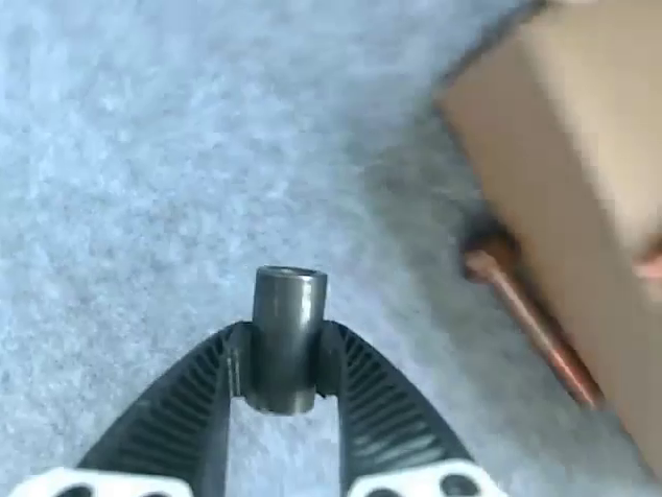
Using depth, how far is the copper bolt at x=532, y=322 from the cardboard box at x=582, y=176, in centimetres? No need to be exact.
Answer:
about 7 centimetres
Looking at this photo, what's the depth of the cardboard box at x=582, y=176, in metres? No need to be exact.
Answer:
about 0.11 metres
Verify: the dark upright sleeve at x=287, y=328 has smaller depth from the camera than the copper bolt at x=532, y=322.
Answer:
yes
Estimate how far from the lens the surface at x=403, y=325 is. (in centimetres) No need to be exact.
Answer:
about 17 centimetres
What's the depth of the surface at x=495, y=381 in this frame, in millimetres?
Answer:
about 174 millimetres
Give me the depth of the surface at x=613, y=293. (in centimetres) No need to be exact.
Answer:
about 12 centimetres
